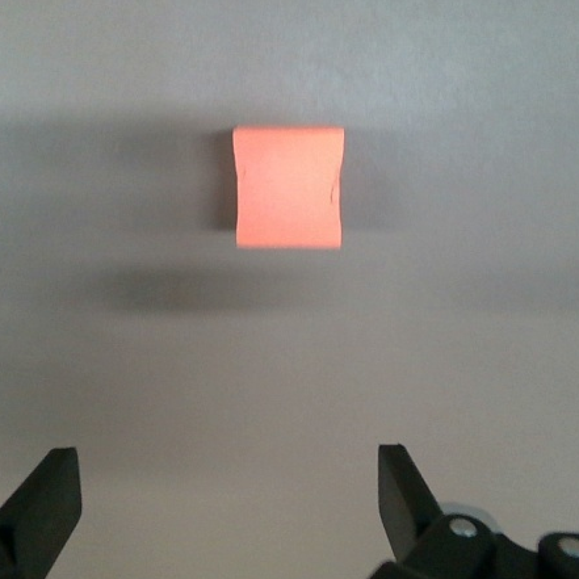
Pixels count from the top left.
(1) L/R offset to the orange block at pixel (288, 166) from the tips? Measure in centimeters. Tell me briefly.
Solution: Something like 2.5 cm right.
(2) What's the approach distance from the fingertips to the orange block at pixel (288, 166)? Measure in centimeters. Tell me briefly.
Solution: That'd be 12.0 cm.
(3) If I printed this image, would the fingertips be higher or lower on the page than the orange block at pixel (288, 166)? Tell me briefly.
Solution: The fingertips are lower in the image.
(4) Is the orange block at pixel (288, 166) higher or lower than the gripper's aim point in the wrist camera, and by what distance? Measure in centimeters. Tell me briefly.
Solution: Roughly 10.2 cm up.
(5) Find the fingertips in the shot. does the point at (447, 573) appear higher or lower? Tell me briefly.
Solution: In the shot, the point at (447, 573) appears lower than the fingertips.
